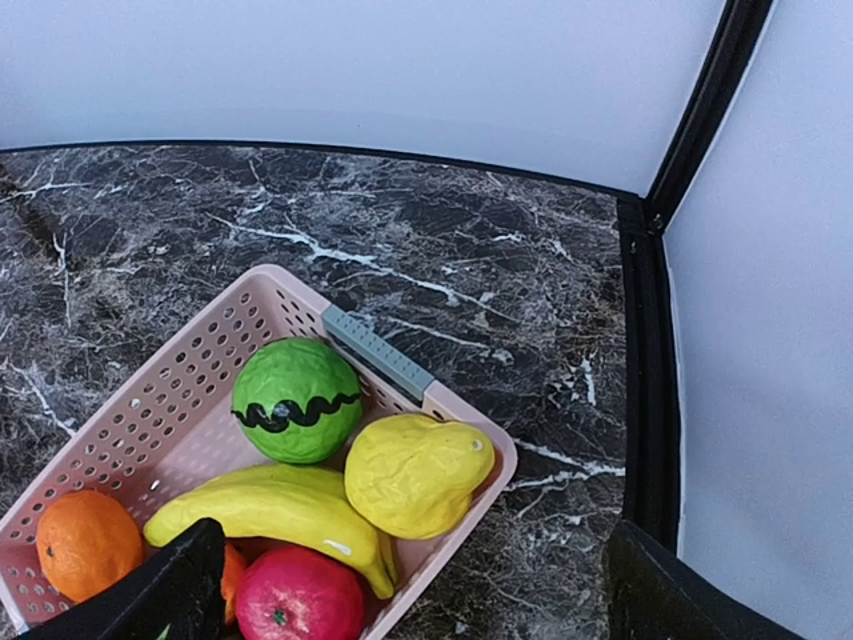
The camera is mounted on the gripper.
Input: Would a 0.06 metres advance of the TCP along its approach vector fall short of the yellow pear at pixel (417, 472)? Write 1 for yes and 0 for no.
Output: 1
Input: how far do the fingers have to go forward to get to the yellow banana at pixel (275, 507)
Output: Still 10 centimetres.
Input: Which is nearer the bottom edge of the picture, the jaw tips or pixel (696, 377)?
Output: The jaw tips are closer to the bottom edge than pixel (696, 377).
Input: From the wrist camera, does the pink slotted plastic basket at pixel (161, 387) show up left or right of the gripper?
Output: Hmm, left.
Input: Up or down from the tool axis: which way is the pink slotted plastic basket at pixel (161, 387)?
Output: It's down in the gripper's frame.
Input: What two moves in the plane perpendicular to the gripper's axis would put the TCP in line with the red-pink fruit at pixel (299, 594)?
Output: The gripper should go 6 centimetres to the left and 12 centimetres down.
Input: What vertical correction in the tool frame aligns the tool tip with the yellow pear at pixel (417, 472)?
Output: The gripper's vertical error to the yellow pear at pixel (417, 472), expressed in its own frame, is 8 centimetres down.
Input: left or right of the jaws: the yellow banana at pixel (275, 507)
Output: Easy: left.
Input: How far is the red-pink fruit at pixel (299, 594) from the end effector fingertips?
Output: Distance is 15 centimetres.
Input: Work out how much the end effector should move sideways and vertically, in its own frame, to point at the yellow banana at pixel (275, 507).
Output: To center the yellow banana at pixel (275, 507) on the tool axis, the gripper moves 8 centimetres to the left and 10 centimetres down.
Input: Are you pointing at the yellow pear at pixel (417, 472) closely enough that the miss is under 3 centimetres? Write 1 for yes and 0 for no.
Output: 0
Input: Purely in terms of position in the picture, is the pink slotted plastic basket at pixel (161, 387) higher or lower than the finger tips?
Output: In the picture, the pink slotted plastic basket at pixel (161, 387) appears higher than the finger tips.
